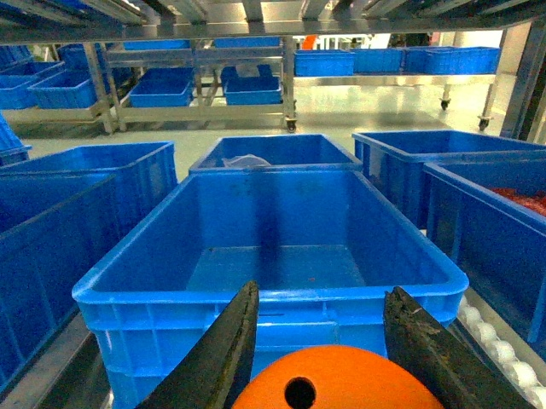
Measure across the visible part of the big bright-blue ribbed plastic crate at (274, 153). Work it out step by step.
True span ≈ 35.6 cm
Edge pixels: (204, 154), (348, 152)
Span in the image = √((348 − 204)² + (154 − 152)²) = 144 px
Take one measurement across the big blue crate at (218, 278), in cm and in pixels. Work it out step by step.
True span ≈ 33.4 cm
Edge pixels: (80, 307), (424, 237)
Span in the image = √((424 − 80)² + (307 − 237)²) = 351 px
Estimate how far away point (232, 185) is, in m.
0.68
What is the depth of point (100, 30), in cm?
93.6
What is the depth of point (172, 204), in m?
0.52
